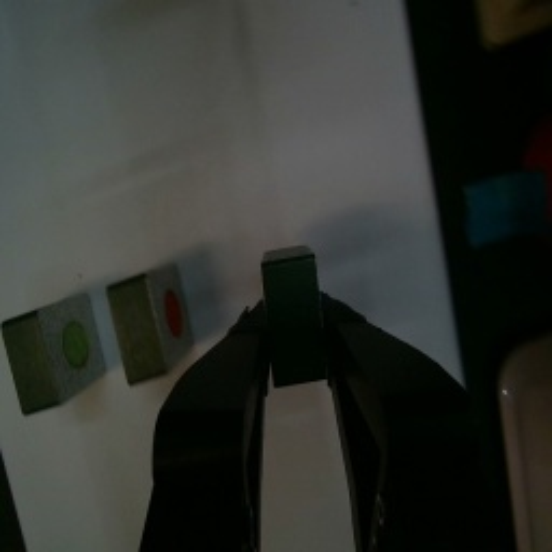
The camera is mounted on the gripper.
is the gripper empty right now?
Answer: no, it's holding a dark block between its fingers.
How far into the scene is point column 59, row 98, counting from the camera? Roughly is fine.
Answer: About 19 centimetres.
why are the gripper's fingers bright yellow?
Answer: they aren't yellow, the gripper's fingers are black.
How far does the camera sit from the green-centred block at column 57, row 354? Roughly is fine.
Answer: 17 centimetres or so.
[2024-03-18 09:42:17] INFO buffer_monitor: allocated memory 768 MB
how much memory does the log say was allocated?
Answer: the log says 768 MB was allocated.
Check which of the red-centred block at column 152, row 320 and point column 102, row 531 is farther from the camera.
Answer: Point column 102, row 531 is more distant.
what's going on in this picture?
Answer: a dark gripper is holding a dark green block over a white surface, with two blocks marked with coloured dots off to the left and some other items along the right edge.
